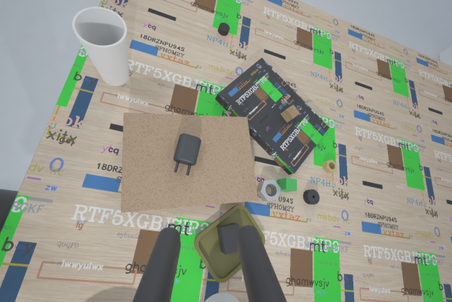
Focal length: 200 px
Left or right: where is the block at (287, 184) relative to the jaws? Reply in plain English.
Relative to the end effector, the block at (287, 184) falls on the right.
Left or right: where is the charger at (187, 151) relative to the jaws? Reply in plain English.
Relative to the end effector, the charger at (187, 151) falls on the left.
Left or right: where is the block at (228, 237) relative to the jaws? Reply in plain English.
Relative to the end effector, the block at (228, 237) falls on the right.
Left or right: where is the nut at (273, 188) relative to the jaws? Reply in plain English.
Relative to the end effector, the nut at (273, 188) falls on the right.
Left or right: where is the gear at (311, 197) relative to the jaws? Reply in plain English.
Relative to the end effector, the gear at (311, 197) falls on the right.
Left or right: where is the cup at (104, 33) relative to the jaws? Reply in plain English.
Relative to the end effector, the cup at (104, 33) falls on the left.
